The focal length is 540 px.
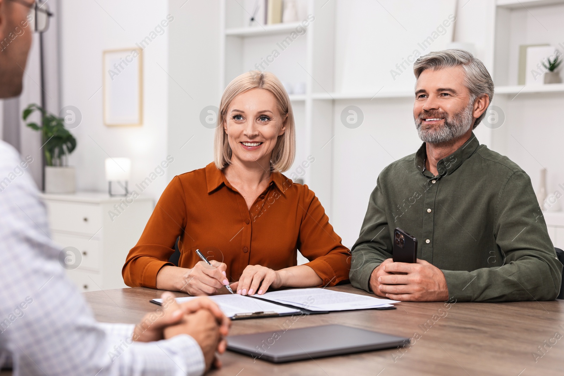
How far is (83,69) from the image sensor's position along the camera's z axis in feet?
15.2

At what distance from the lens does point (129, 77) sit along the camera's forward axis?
435 cm

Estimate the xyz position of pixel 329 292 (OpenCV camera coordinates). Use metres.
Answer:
(0.14, 0.32, 1.64)

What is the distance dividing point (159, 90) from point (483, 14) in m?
2.39

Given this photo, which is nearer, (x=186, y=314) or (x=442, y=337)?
(x=186, y=314)

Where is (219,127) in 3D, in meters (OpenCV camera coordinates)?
(-0.24, -0.23, 2.09)

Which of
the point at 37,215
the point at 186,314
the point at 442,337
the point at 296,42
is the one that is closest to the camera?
the point at 37,215

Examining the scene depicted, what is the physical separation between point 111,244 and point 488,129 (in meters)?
2.69

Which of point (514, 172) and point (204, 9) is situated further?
point (204, 9)

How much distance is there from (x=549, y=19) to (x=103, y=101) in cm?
336

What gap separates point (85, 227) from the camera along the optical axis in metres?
3.98

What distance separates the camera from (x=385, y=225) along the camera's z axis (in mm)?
2035

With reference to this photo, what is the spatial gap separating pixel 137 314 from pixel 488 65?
2.80 meters

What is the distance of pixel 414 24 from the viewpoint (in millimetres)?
3807

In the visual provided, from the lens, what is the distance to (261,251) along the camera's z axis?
6.33 feet

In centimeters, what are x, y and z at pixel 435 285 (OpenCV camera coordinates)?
(44, 28, 154)

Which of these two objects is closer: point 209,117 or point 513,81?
point 513,81

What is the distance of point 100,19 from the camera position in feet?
14.7

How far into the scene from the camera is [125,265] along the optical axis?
1.77m

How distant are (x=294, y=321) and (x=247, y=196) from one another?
84 cm

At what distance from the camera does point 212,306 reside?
0.91 metres

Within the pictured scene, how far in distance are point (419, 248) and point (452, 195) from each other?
23cm

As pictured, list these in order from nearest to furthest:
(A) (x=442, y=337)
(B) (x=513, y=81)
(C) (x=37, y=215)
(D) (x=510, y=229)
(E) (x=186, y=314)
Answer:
(C) (x=37, y=215)
(E) (x=186, y=314)
(A) (x=442, y=337)
(D) (x=510, y=229)
(B) (x=513, y=81)
